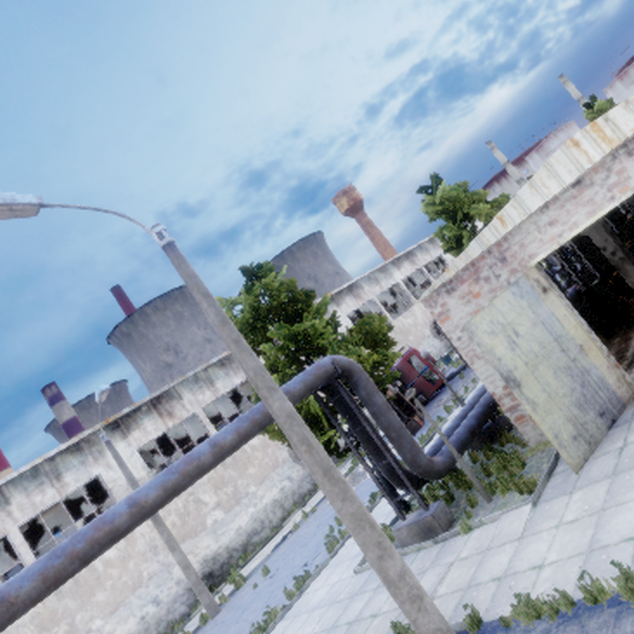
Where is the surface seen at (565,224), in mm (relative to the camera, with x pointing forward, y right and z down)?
(12127, 5856, -2171)

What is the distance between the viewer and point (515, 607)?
9.11m

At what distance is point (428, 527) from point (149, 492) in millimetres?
7085

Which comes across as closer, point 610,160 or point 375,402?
point 610,160

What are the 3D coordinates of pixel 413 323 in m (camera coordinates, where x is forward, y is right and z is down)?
(47.77, 8.51, 0.28)

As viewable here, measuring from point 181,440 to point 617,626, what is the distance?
45.2 m

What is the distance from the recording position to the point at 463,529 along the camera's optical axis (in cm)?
1362

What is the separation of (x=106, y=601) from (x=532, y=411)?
2392 cm

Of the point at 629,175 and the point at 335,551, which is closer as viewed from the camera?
the point at 629,175

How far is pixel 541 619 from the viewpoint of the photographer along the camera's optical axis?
8895mm

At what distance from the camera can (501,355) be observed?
11992mm

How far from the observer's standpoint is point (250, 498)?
111 feet

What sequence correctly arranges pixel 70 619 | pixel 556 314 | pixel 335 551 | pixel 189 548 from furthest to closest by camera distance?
pixel 189 548 > pixel 70 619 > pixel 335 551 > pixel 556 314

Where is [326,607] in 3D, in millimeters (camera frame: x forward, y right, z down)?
(16808, 469, 7681)

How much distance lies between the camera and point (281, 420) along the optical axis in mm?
10230

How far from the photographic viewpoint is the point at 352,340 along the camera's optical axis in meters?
18.0

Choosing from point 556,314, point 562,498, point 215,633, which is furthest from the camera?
point 215,633

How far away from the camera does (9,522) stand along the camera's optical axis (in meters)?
28.3

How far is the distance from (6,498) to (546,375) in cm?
2544

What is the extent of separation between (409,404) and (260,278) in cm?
1396

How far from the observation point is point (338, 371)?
50.3 feet

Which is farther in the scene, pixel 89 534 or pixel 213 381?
pixel 213 381

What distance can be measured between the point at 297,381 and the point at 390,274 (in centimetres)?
3576
